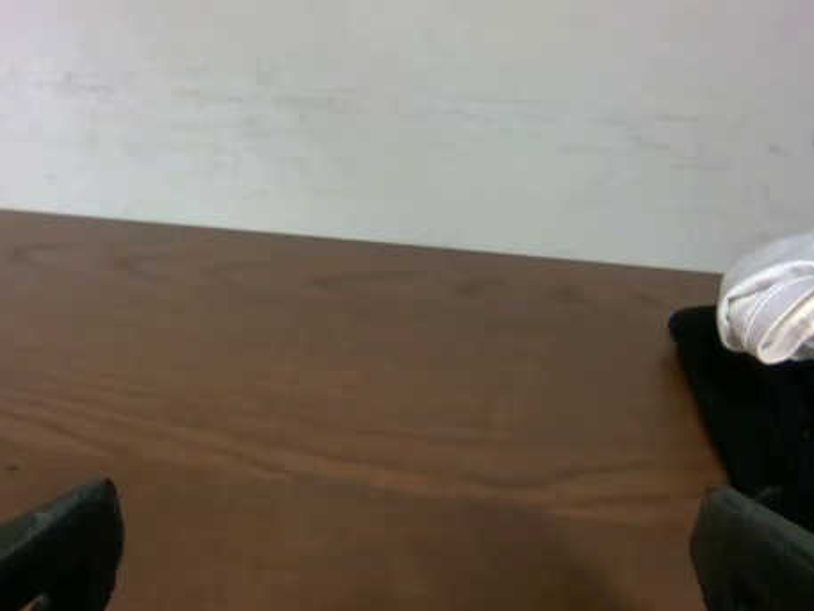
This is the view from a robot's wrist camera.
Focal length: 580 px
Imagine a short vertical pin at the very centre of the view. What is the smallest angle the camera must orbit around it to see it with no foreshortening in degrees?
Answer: 29
